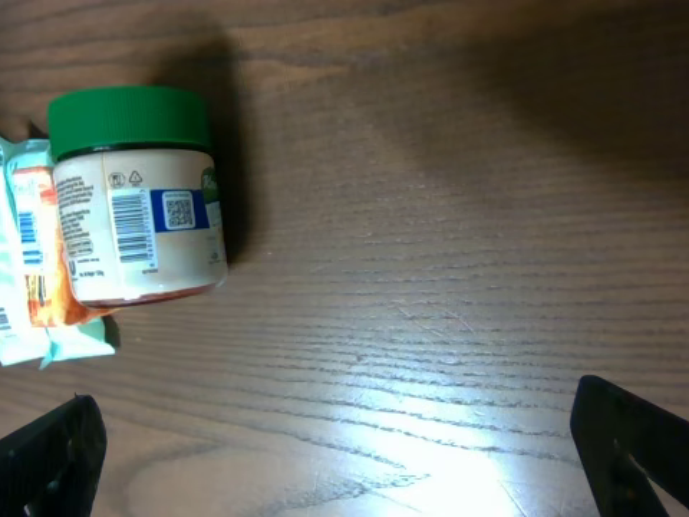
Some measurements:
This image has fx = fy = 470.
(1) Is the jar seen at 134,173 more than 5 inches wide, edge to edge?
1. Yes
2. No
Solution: 2. No
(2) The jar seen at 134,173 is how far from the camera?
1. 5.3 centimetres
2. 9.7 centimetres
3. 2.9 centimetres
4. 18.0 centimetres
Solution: 4. 18.0 centimetres
